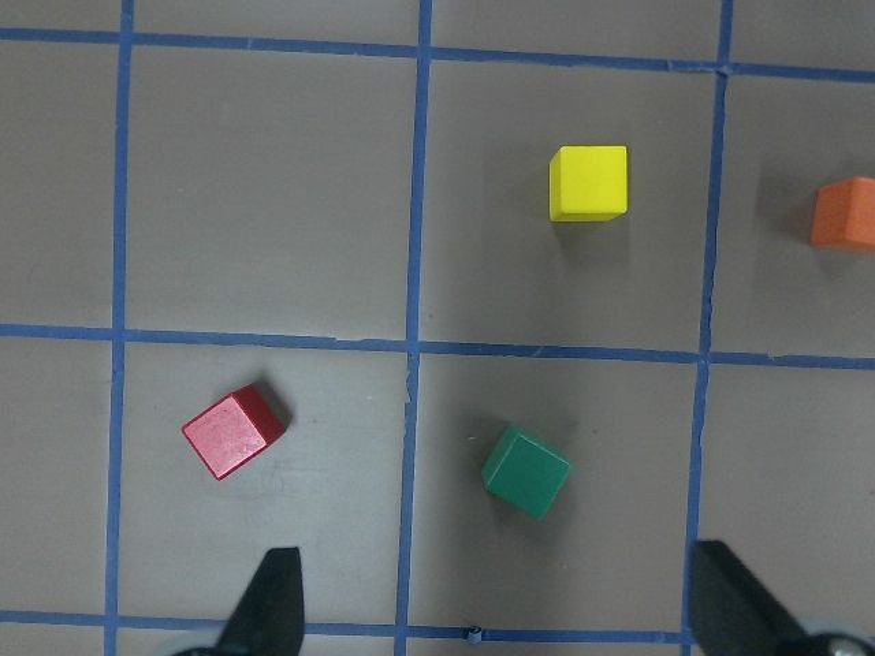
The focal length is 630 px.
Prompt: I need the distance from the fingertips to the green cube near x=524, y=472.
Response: Approx. 12.6 in.

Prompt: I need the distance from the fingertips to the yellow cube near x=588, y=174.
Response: Approx. 14.4 in.

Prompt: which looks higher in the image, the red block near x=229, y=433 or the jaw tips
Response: The red block near x=229, y=433.

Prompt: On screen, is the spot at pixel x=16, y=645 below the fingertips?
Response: Yes.

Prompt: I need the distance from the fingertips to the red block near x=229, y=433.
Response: Approx. 13.9 in.

